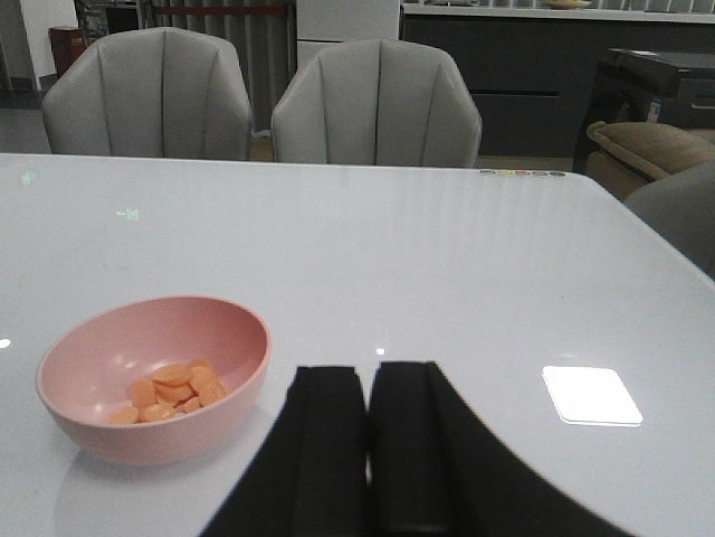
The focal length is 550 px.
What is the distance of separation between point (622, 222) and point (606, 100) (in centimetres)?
149.4

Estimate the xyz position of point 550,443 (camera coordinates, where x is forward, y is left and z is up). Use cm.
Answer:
(35.9, -12.7, -12.2)

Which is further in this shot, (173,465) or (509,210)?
(509,210)

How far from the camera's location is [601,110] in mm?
2011

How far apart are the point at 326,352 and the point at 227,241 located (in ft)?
0.807

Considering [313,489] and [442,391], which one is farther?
[442,391]

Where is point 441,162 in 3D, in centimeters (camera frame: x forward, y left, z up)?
(127.5, -20.2, 21.5)

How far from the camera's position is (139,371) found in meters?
0.374

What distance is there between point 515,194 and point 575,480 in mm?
536

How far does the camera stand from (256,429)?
0.360 meters

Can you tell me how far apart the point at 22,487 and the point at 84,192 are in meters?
0.526

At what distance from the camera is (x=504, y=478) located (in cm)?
8.0

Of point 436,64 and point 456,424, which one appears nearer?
point 456,424

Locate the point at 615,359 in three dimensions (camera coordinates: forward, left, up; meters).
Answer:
(0.445, -0.209, -0.083)

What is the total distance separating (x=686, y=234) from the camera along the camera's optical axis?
71.5 centimetres

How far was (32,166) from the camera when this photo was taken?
2.821 feet

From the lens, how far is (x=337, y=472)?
0.272 ft

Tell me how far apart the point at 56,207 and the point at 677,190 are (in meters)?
0.804

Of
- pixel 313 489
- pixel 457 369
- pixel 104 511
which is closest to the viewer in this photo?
pixel 313 489

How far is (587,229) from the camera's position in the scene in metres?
0.691

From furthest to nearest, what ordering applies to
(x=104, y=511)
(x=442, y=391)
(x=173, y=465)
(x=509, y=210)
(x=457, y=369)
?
(x=509, y=210), (x=457, y=369), (x=173, y=465), (x=104, y=511), (x=442, y=391)

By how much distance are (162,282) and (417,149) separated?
888 millimetres

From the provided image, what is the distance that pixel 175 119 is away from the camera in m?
1.371
